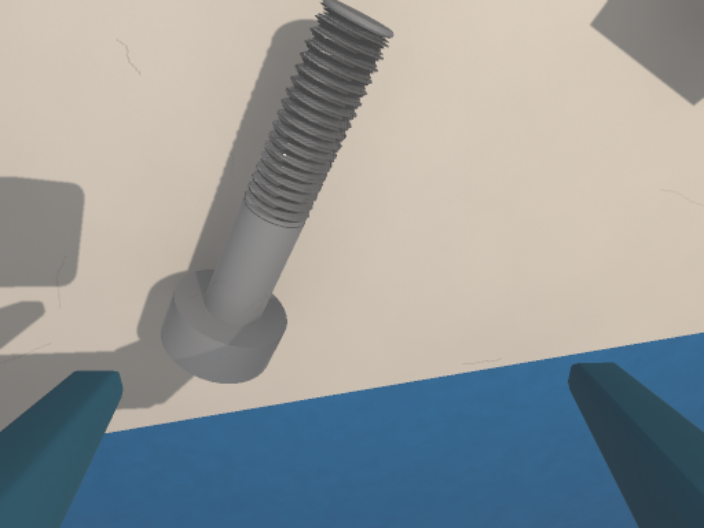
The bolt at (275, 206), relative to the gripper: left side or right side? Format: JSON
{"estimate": "left"}

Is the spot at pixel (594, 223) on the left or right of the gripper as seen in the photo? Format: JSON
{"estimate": "right"}

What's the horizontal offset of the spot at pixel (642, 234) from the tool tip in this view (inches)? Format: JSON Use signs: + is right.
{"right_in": 4.4}

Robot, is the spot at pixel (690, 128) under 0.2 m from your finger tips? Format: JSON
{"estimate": true}

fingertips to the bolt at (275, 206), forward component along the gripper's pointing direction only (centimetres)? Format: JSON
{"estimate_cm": 6.7}

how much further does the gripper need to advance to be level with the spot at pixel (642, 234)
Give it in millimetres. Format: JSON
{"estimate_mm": 110}

